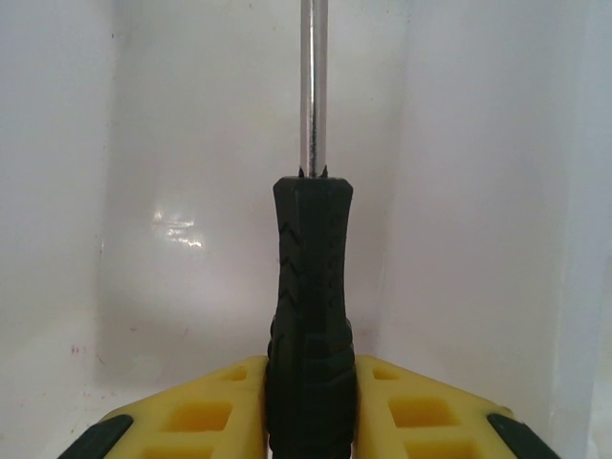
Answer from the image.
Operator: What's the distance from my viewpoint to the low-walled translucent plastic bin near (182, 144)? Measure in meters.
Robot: 0.128 meters
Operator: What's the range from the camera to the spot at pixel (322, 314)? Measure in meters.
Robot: 0.071 meters
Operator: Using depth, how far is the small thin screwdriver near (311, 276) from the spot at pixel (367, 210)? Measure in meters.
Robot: 0.072 meters
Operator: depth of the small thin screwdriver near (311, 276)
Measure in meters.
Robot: 0.070 meters
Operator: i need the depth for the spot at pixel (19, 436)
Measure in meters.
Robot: 0.126 meters
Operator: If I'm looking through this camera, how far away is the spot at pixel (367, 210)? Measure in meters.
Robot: 0.138 meters
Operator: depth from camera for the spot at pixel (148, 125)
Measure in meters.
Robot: 0.126 meters
